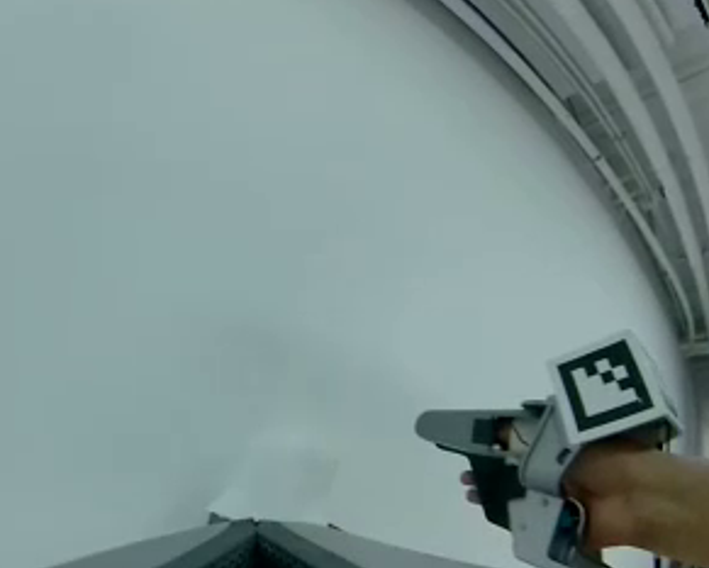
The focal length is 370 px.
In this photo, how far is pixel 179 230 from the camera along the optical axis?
0.414 metres

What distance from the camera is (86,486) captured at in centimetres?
26.6

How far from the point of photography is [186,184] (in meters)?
0.437

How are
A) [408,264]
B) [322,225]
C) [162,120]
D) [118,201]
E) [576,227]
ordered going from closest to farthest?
[118,201], [162,120], [322,225], [408,264], [576,227]

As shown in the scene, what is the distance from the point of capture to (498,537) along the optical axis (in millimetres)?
665

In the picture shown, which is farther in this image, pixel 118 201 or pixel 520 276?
pixel 520 276

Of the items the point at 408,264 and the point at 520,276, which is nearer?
the point at 408,264

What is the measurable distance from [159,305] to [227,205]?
16.7cm

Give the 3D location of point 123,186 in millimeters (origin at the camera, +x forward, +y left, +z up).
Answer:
(383, 267, 128)

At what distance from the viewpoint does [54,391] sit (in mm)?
275

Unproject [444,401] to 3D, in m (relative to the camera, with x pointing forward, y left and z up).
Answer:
(0.637, -0.164, -0.199)

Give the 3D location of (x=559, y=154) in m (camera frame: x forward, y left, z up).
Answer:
(1.485, -0.837, 0.531)

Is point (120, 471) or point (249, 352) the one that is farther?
point (249, 352)

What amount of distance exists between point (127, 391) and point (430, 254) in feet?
1.844

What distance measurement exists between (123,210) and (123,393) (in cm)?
21.5

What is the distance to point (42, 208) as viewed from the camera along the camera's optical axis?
31.5 centimetres

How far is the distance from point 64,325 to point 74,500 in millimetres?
188

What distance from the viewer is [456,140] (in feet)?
3.015

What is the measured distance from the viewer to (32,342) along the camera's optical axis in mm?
274

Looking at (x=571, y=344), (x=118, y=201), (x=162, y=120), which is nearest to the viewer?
(x=118, y=201)

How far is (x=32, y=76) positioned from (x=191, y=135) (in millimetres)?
230

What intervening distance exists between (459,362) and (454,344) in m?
0.033

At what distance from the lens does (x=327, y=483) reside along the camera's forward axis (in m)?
0.449
